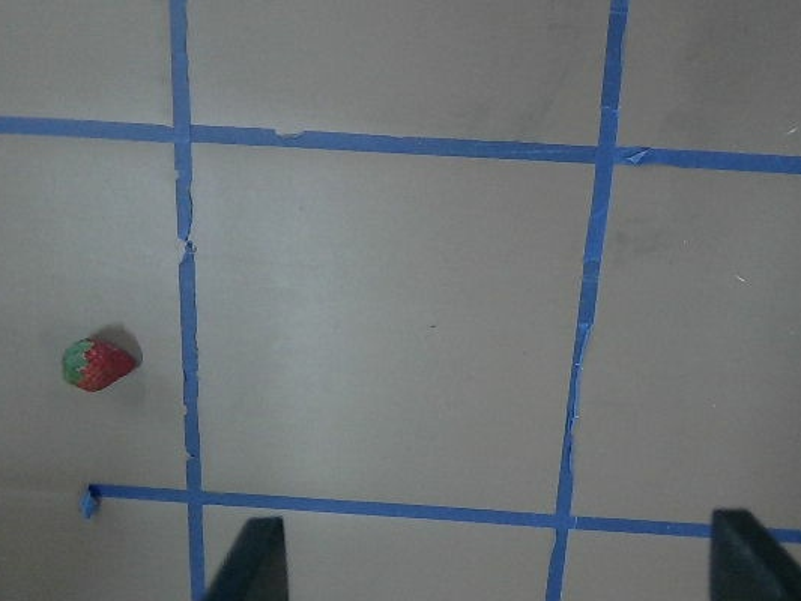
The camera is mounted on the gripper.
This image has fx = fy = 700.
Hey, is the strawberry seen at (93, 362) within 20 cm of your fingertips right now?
no
